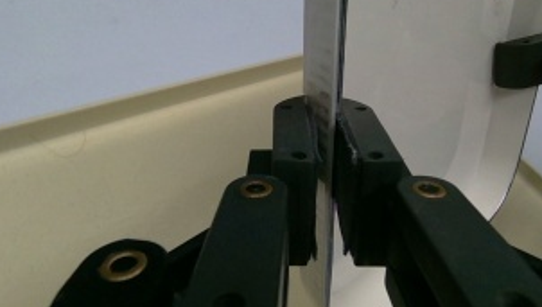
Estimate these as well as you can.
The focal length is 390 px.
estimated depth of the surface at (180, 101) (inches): 10
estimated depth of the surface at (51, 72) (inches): 9
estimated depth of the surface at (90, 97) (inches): 9
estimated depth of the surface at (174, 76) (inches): 10
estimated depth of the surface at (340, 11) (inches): 3
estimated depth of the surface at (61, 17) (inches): 10
